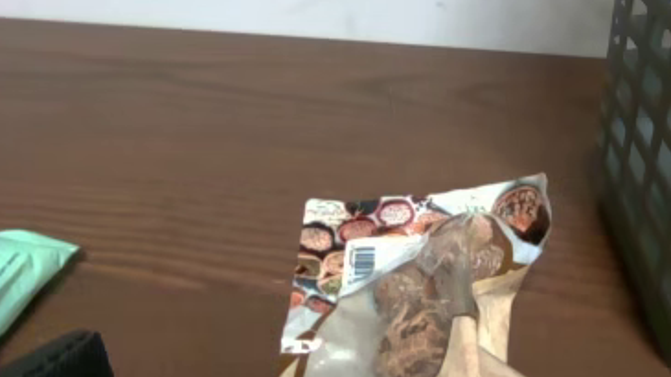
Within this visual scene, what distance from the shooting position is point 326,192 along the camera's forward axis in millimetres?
405

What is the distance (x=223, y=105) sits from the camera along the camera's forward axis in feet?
1.637

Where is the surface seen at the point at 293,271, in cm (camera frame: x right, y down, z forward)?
(-2.3, 4.7, 34.6)

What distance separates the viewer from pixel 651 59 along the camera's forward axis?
27.8 centimetres

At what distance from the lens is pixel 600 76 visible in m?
0.554

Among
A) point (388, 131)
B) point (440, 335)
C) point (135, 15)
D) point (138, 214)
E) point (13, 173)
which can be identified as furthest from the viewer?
point (135, 15)

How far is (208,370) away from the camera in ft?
0.966

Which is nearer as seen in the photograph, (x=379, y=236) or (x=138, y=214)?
(x=379, y=236)

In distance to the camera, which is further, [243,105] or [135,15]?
[135,15]

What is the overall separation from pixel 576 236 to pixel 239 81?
0.313m

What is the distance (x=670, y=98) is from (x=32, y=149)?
0.412m

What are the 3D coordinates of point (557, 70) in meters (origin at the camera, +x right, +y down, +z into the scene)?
(0.218, -0.115, 0.560)

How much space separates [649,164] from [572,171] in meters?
0.135

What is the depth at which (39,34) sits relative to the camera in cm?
60.9

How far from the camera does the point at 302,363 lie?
288mm

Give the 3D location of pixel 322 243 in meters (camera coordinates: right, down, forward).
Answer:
(-0.006, 0.031, 0.348)

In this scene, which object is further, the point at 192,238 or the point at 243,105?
the point at 243,105

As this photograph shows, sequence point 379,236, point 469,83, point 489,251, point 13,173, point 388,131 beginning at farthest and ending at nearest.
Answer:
point 469,83
point 388,131
point 13,173
point 379,236
point 489,251

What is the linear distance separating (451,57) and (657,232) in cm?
33.1

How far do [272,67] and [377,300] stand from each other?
0.318 m

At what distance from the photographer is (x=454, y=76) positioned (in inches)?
21.65

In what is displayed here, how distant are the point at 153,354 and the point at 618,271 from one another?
261 mm

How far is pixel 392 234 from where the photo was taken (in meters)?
0.341
